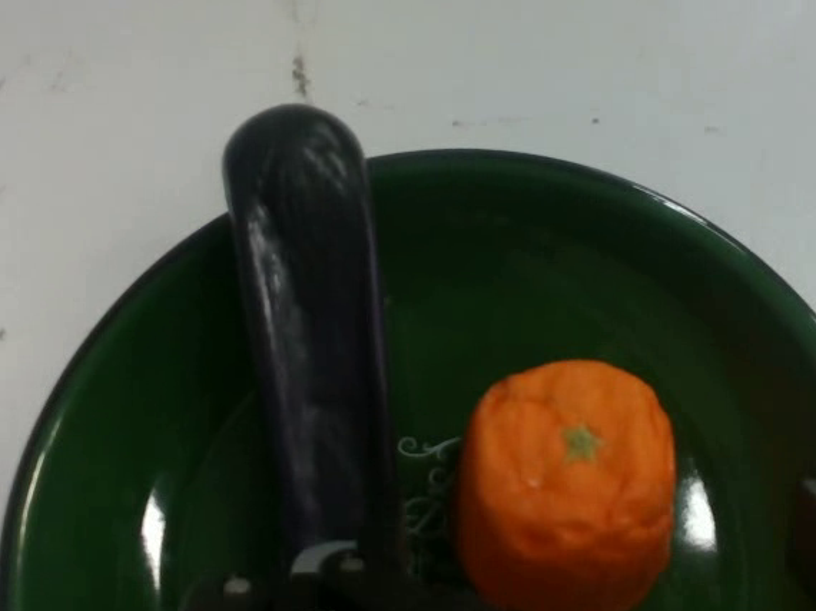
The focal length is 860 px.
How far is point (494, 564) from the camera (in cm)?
20.4
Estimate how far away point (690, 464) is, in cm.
24.3
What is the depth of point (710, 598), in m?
0.229
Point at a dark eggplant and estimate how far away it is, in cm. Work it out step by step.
Position in the image: (311, 345)
Edges: (250, 335), (381, 315)
Apparent span = √((381 − 250)² + (335 − 315)²) = 133 px
Real span ≈ 3.3 cm
Distance from the camera = focal length × real span ÷ apparent span = 860 × 3.3 ÷ 133 = 21.3 cm
